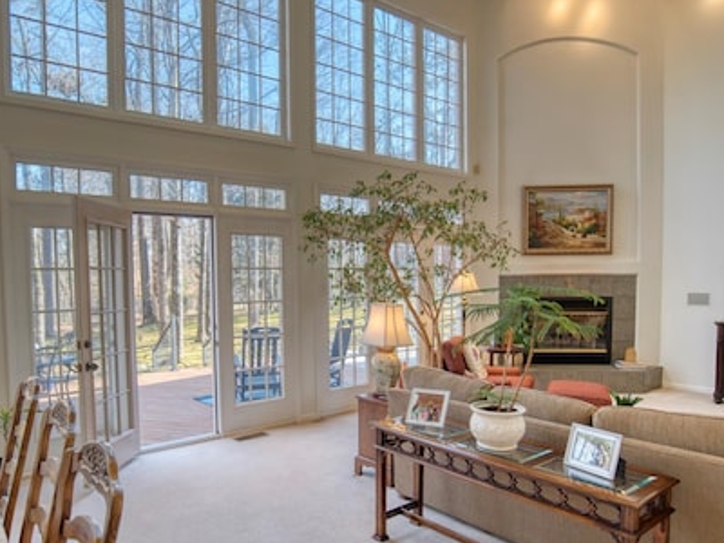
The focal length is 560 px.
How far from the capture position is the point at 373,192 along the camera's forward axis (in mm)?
6076

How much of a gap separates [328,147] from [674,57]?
4.79 meters

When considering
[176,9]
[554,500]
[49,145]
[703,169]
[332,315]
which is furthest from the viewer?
[703,169]

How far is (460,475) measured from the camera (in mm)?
2714

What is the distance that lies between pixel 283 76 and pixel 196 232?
4428 mm

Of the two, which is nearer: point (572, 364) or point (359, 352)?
point (359, 352)

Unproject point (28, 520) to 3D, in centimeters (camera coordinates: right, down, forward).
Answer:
(-107, 79, 167)

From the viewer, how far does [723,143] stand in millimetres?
7198

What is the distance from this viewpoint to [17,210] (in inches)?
159

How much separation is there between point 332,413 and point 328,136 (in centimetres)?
305

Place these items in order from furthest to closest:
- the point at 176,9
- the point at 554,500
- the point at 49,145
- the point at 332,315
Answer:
the point at 332,315 > the point at 176,9 > the point at 49,145 > the point at 554,500

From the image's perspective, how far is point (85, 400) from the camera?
3.78 meters

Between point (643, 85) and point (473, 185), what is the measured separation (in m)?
2.45

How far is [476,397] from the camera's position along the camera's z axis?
10.00 feet

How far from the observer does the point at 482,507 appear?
315 centimetres

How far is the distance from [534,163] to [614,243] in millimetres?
1502

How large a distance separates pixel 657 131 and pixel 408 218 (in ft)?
12.7

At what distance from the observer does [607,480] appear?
7.36 ft

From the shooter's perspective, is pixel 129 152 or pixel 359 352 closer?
pixel 129 152

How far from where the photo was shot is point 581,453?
2.38 m

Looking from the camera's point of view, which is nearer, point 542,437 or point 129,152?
point 542,437

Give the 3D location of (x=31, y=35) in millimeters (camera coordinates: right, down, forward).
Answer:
(-2523, -1791, 4228)

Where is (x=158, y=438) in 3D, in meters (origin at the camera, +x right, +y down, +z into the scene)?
(-1.92, 1.58, 5.07)
